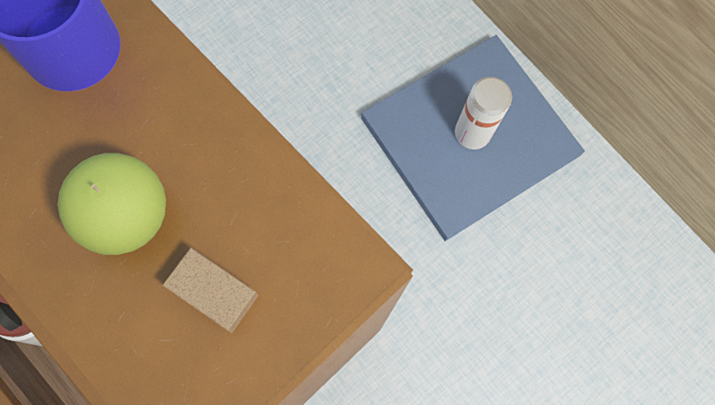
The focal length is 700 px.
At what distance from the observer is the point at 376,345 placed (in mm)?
961

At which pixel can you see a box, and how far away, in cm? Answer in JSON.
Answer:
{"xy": [211, 289], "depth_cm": 52.4}

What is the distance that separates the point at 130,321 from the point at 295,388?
5.37 inches

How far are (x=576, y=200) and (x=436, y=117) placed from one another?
237 millimetres

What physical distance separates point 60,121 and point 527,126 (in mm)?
670

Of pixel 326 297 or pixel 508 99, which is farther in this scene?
pixel 508 99

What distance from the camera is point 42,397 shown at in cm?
86.5

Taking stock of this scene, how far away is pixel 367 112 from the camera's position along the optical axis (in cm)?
102.8

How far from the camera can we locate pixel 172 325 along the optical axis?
1.762 feet

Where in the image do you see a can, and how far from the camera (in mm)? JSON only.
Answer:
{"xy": [482, 112], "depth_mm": 893}

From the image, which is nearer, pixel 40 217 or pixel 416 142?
pixel 40 217

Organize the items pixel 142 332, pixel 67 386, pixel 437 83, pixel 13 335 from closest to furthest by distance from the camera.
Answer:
pixel 142 332
pixel 13 335
pixel 67 386
pixel 437 83

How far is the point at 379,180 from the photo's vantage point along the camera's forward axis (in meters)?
1.026

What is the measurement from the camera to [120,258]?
0.550 meters

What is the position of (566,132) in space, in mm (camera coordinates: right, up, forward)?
(305, 103, 1029)

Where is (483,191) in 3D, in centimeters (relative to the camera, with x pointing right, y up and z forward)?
(17.9, 1.6, 100.0)

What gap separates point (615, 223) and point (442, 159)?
0.881ft

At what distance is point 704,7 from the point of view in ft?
2.427

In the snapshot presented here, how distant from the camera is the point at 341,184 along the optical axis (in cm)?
102.3
